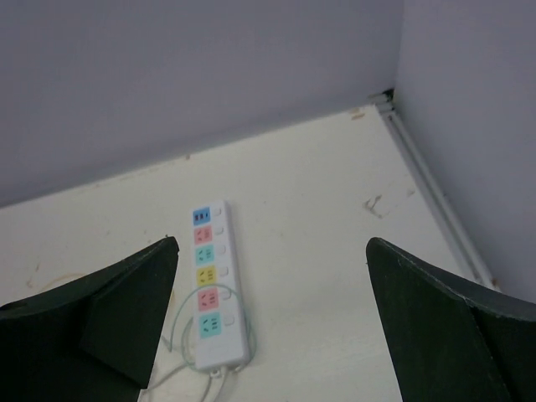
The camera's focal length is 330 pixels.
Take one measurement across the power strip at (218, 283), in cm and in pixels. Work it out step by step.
Real span ≈ 28.9 cm
Opposite edges: (215, 202), (222, 365)
Span in the image = sqrt((222 - 215)^2 + (365 - 202)^2) = 163 px
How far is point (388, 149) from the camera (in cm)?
66.4
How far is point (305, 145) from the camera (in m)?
0.716
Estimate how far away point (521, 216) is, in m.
0.438
